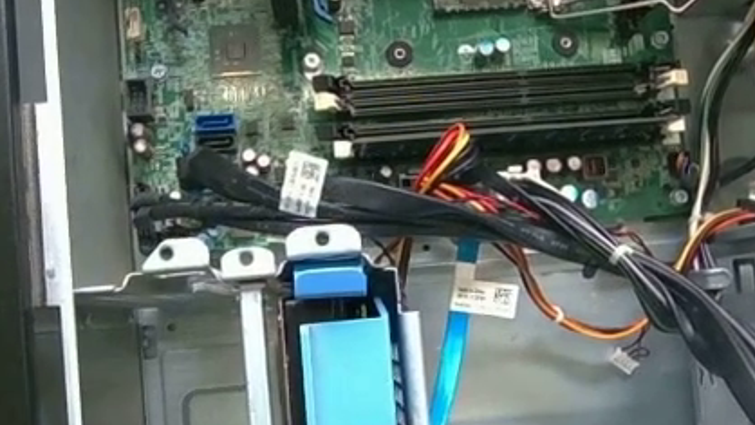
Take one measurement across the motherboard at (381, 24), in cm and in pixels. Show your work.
Real size ≈ 24.2 cm
Opposite edges: (121, 24), (669, 24)
Apparent size = 669 − 121 = 548 px
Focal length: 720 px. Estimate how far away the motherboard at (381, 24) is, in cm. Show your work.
Distance = focal length × real size ÷ apparent size = 720 × 24.2 ÷ 548 = 31.8 cm
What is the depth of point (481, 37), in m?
0.317
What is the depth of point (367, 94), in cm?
30.4
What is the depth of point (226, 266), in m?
0.164
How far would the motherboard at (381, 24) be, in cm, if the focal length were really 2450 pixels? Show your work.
Distance = focal length × real size ÷ apparent size = 2450 × 24.2 ÷ 548 = 108.2 cm
